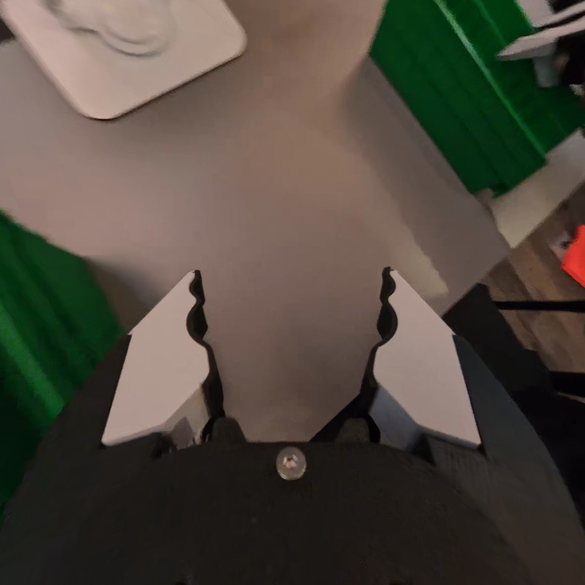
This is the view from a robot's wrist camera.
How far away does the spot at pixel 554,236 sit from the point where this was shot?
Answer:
approximately 52.1 in
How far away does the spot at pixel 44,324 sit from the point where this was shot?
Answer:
approximately 6.2 in
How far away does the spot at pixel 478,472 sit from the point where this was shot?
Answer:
approximately 2.0 in
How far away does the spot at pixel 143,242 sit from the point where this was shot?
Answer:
approximately 11.3 in
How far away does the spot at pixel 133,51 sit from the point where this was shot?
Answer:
approximately 11.3 in
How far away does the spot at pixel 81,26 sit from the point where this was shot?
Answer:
approximately 10.9 in
